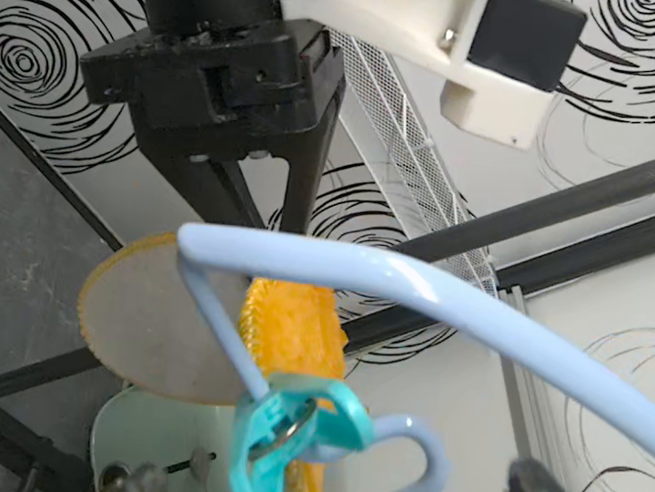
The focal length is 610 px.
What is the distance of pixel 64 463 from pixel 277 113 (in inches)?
21.13

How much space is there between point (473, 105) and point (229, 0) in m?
0.082

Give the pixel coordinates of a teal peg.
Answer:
(287, 437)

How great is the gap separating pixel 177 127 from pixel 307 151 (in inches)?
1.66

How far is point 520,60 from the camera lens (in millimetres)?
182

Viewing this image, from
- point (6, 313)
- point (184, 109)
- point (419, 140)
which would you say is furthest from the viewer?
point (419, 140)

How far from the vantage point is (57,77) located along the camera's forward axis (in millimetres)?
689

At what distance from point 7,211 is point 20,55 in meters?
0.172

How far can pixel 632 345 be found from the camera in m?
0.754

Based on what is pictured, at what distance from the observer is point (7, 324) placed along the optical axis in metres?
0.607

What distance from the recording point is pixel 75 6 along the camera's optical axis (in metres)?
0.632

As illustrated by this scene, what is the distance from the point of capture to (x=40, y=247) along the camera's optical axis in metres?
0.663

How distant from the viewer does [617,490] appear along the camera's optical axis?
680 mm

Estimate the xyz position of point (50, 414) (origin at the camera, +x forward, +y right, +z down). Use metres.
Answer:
(0.629, -0.267, 0.144)

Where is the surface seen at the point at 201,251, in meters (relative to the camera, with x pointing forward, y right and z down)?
(0.120, -0.024, 0.000)

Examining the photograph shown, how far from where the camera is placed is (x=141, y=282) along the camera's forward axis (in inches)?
10.63

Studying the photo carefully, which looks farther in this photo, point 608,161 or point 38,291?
point 608,161

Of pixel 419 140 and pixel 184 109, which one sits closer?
pixel 184 109
